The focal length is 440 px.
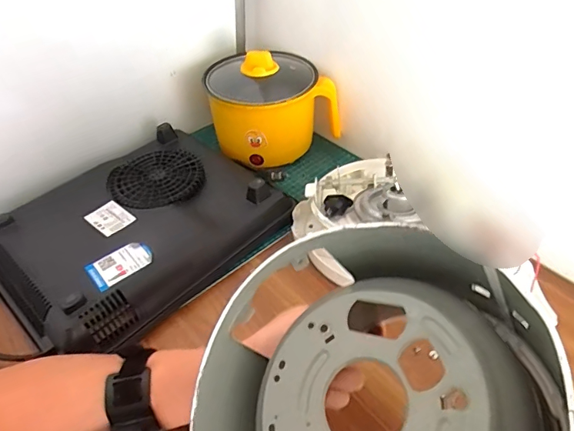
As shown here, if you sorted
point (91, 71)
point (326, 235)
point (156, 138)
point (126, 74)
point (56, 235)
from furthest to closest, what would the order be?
point (156, 138) > point (56, 235) > point (126, 74) > point (91, 71) > point (326, 235)

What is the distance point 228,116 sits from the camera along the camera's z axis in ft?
2.029

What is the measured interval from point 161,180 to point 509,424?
50.2 centimetres

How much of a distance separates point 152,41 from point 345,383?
1.326ft

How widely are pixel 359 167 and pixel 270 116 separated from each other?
14.6 cm

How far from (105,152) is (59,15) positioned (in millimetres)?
335

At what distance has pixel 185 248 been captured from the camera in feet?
1.844

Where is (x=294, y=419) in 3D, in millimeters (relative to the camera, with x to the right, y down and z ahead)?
(4, 122, 265)

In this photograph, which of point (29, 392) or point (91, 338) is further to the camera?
point (91, 338)

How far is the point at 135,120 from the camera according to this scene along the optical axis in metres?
0.607

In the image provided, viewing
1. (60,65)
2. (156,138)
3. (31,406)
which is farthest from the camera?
(156,138)

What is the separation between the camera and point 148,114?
0.627 meters

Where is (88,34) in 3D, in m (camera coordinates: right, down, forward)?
(-0.164, -0.150, 0.369)

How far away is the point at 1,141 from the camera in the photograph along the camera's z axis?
1.581 feet

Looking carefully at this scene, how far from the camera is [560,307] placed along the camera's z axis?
50.0cm

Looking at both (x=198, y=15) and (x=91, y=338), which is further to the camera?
(x=198, y=15)

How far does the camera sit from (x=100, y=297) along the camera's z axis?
467 mm

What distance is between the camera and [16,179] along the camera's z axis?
1.846 ft

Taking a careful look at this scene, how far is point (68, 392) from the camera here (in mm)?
369

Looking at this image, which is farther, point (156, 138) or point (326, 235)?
point (156, 138)

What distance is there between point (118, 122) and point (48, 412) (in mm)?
356

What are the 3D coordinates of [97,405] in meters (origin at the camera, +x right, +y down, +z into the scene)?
(-0.156, 0.156, 0.370)

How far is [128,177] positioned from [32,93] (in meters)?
0.209
